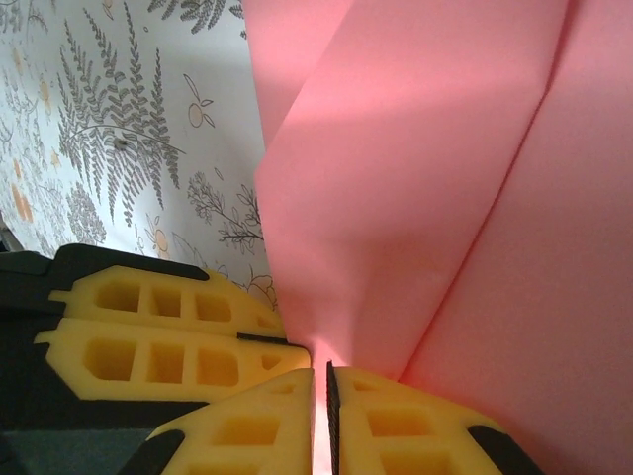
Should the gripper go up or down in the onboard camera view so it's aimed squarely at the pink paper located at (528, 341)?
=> up
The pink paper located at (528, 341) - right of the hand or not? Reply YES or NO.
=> YES
